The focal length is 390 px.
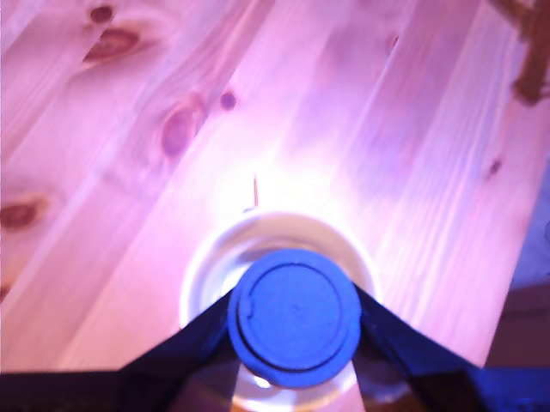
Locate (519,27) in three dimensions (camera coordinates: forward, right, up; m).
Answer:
(0.298, 0.186, 0.141)

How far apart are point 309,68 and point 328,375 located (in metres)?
0.229

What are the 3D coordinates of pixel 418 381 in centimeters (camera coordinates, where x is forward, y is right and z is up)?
(6.9, 2.5, -3.1)

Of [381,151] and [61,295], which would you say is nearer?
[61,295]

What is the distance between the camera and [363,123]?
268 millimetres

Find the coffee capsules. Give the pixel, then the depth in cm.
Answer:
(295, 317), 9.7 cm

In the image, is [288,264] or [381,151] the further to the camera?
[381,151]

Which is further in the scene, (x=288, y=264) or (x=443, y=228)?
(x=443, y=228)

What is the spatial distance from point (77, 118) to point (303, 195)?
154 millimetres

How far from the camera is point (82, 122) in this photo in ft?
0.824

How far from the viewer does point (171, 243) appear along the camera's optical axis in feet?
0.781

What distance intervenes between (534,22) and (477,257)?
0.643 ft

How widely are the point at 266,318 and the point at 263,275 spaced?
0.011 m

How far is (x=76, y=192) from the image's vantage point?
240 mm

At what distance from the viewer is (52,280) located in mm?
227

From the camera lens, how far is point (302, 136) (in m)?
0.262

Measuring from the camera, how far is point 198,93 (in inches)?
10.35

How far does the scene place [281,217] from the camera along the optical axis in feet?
0.555
